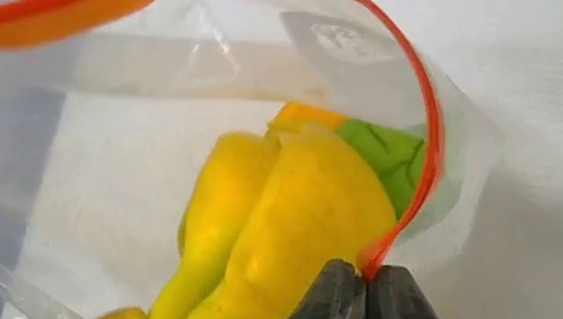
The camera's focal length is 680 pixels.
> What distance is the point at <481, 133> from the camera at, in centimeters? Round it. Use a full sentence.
The distance from the camera to the point at <481, 133> is 40 centimeters.
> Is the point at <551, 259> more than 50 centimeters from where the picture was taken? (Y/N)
N
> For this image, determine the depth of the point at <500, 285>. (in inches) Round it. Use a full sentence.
The camera sees the point at <500, 285> at a depth of 15 inches.
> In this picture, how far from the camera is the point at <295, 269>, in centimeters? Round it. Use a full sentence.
The range from the camera to the point at <295, 269> is 16 centimeters.
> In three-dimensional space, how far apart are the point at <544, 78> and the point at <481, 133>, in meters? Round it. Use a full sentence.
Going straight from the point at <544, 78> to the point at <481, 133> covers 0.05 meters.
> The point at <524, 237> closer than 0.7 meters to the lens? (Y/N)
Y
